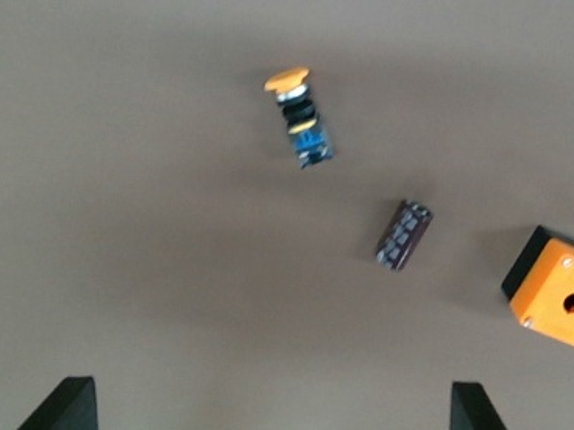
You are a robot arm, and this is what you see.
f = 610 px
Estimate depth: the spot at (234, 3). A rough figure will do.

498 millimeters

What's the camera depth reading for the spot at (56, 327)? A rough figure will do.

631 millimeters

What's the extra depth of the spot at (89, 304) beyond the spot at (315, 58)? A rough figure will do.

106 millimeters

